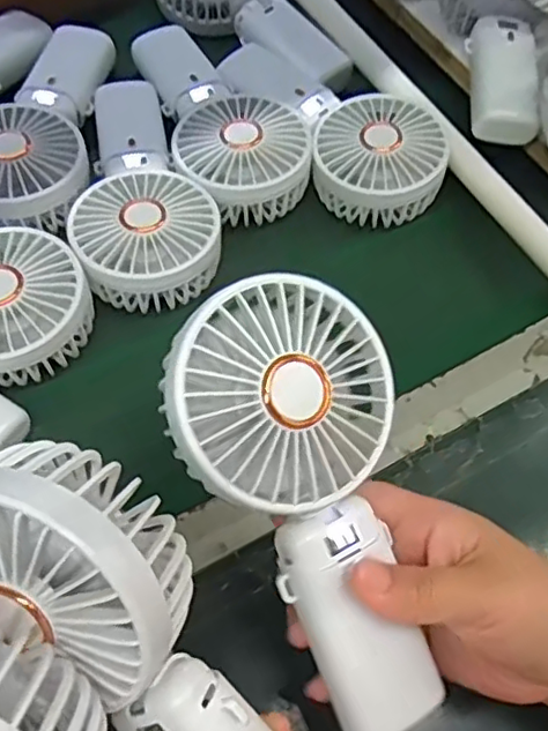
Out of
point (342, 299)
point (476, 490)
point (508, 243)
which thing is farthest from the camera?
point (508, 243)

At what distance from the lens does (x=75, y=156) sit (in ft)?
1.44

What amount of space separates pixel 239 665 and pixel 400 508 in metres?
0.17

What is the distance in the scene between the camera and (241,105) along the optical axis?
467 millimetres

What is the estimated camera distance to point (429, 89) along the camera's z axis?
19.63 inches

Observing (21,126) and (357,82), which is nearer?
(21,126)

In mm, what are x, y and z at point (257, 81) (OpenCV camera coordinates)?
(-12, -207, 527)

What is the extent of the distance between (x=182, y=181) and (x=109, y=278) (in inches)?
3.33

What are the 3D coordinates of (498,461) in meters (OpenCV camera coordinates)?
(0.125, 0.054, 0.380)

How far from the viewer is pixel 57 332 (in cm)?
37.0

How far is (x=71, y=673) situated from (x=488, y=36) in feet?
1.56

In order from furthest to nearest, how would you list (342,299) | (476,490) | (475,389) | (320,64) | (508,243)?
(320,64) → (508,243) → (475,389) → (476,490) → (342,299)

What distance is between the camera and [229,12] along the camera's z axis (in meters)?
0.54

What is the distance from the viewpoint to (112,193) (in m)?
0.42

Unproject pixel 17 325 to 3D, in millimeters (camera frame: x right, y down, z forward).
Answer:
(-136, -21, 369)

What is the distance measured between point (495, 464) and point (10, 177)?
32.7cm

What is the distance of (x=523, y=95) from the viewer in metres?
0.47

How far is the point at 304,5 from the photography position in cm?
55.0

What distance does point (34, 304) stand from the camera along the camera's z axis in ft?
1.23

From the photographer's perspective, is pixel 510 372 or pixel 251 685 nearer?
pixel 251 685

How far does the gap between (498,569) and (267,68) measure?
0.41 meters

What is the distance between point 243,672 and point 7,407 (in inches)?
7.86

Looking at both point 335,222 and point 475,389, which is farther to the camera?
point 335,222
